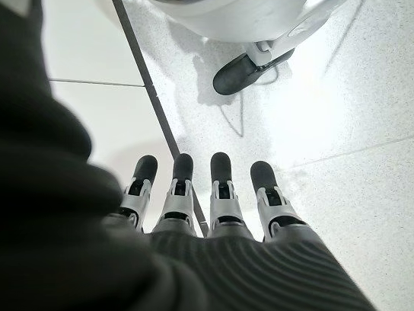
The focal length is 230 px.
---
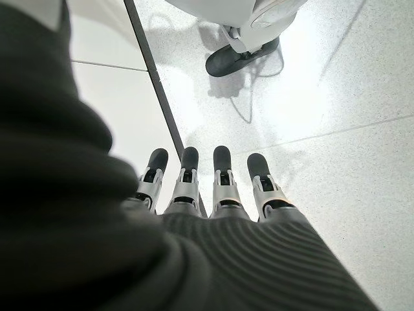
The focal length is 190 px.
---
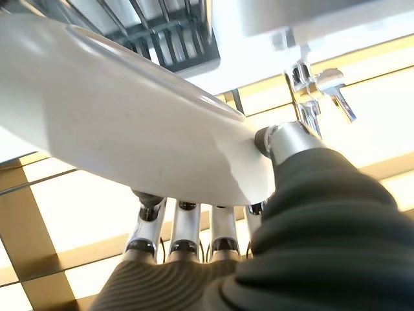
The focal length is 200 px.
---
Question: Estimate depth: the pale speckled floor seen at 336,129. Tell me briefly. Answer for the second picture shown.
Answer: About 471 mm.

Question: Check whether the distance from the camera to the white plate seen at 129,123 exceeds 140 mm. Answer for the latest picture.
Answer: No

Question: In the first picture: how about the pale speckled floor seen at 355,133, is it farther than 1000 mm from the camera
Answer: No

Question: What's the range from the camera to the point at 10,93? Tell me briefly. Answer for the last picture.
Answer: I'd say 66 mm.

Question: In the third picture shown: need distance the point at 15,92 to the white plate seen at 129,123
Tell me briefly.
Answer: roughly 37 mm

